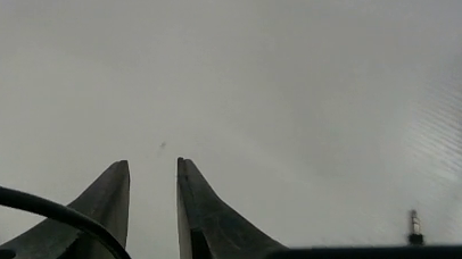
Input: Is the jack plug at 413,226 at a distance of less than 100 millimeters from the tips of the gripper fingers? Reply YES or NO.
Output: NO
